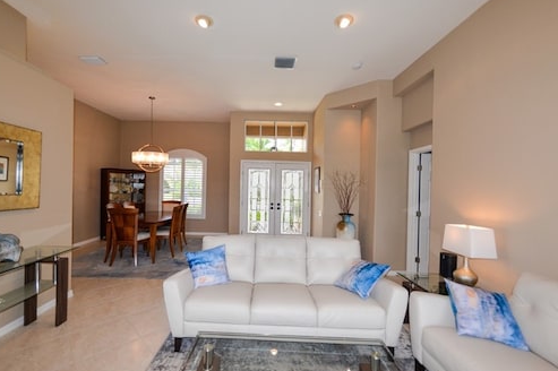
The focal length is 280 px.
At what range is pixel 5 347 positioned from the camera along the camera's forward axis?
7.89ft

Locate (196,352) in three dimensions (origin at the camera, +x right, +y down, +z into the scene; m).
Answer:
(-0.54, 1.10, 1.89)

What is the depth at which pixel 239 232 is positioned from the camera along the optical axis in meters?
6.68

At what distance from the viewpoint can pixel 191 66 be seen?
4.02 metres

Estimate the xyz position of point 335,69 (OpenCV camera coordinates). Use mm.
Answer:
(833, -1711, 4074)

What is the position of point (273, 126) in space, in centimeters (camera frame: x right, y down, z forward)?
(-14, -147, 684)

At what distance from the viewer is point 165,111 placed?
6.73 m

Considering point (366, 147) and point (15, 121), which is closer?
point (15, 121)

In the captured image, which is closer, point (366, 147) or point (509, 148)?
point (509, 148)

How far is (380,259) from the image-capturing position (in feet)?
14.8

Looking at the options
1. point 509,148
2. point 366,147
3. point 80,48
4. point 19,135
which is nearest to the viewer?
point 509,148

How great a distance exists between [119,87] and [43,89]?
7.33ft

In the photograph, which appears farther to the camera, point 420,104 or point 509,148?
point 420,104

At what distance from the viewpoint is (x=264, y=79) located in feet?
14.9

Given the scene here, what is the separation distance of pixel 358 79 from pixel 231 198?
12.6 feet

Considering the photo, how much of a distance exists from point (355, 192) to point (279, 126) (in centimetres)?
265

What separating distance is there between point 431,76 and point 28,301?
517 cm

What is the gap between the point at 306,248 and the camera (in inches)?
118

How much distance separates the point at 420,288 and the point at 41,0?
451cm

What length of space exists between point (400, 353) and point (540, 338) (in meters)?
1.08

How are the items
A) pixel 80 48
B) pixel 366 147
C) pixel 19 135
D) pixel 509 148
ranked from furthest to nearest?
pixel 366 147 → pixel 80 48 → pixel 19 135 → pixel 509 148

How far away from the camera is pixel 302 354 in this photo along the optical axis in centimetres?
210

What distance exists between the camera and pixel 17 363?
222cm
